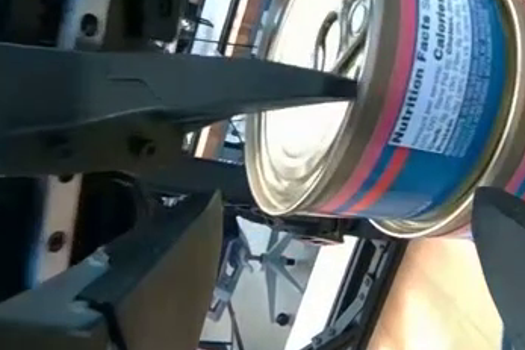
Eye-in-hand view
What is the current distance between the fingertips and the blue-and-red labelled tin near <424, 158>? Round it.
Around 2 centimeters
